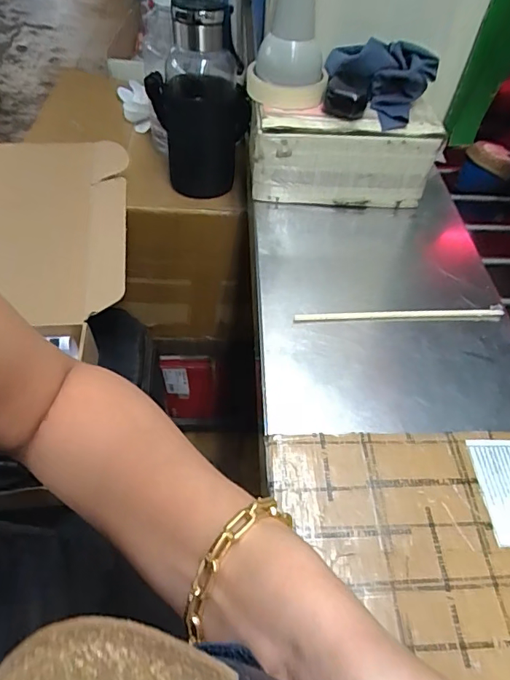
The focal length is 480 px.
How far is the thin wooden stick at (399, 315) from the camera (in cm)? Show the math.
Edges: (293, 316), (504, 312)
True span: about 19.5 cm
Span in pixels = sqrt((504 - 293)^2 + (316 - 312)^2) = 211 px
Distance = focal length * true span / span in pixels = 480 * 19.5 / 211 = 44.4 cm
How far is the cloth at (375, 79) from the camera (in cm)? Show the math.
Edges: (331, 50), (415, 102)
True span: about 10.3 cm
Span in pixels = sqrt((415 - 331)^2 + (102 - 50)^2) = 99 px
Distance = focal length * true span / span in pixels = 480 * 10.3 / 99 = 49.9 cm
